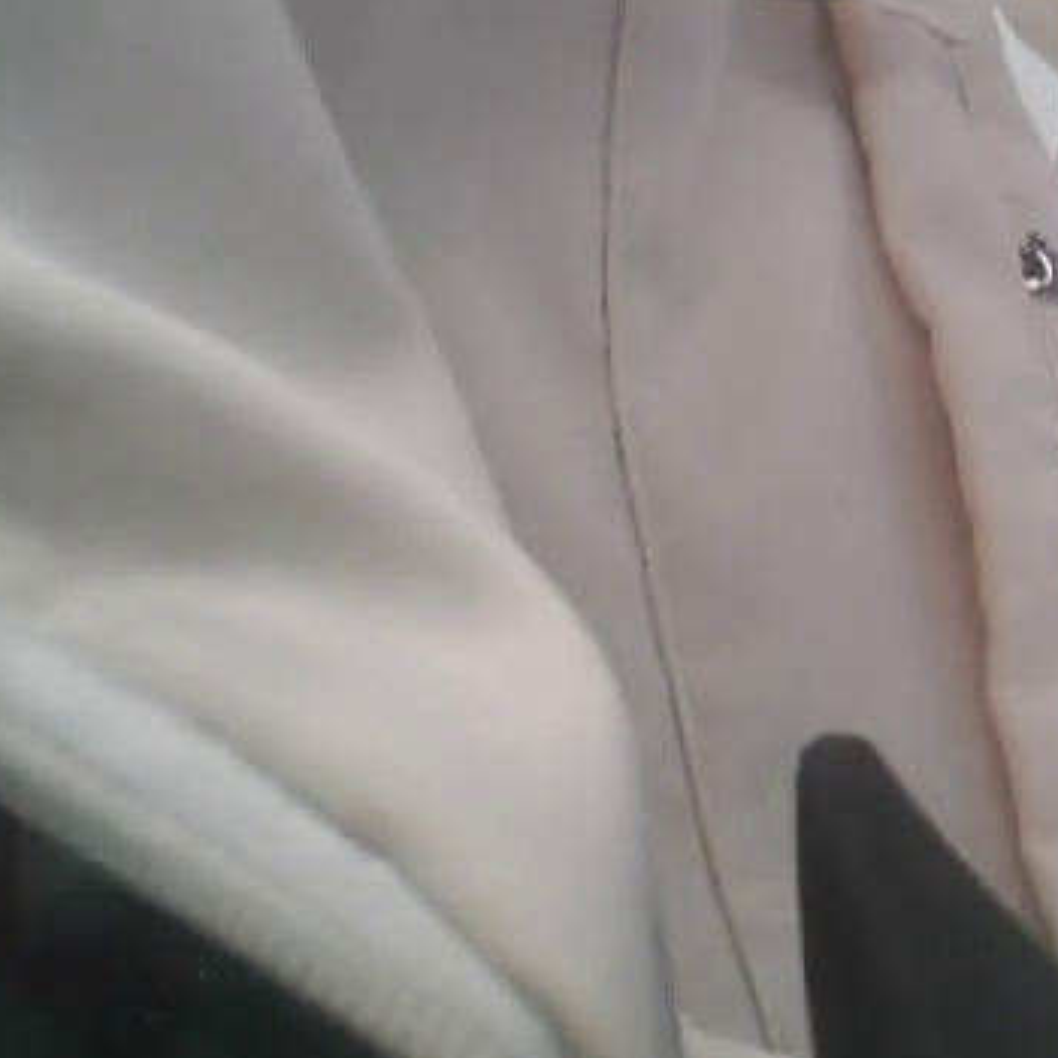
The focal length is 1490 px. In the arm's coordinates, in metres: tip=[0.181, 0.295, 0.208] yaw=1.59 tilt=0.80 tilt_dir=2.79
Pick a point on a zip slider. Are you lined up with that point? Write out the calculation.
Zip slider: pixel (1056, 279)
Spot straight below the gripper: (301, 973)
Gap right in the picture ≈ 0.104 m
Gap up in the picture ≈ 0.119 m
Picture right, in the arm's axes = (cos(yaw), sin(yaw)) = (cos(1.59), sin(1.59)) = (-0.019, 1.000)
Picture up, in the arm's axes = (-sin(yaw), cos(yaw)) = (-1.000, -0.019)
Move = gap right · picture right + gap up · picture up = 0.104 · (-0.019, 1.000) + 0.119 · (-1.000, -0.019) = (-0.121, 0.102) m
Goal = tip + move = (0.181, 0.295) + (-0.121, 0.102) = (0.060, 0.397) m
Distance to move = √((-0.121)² + 0.102²) = 0.158 m
Lined up (within 0.02 m)? 0.158 ≥ 0.02, so no
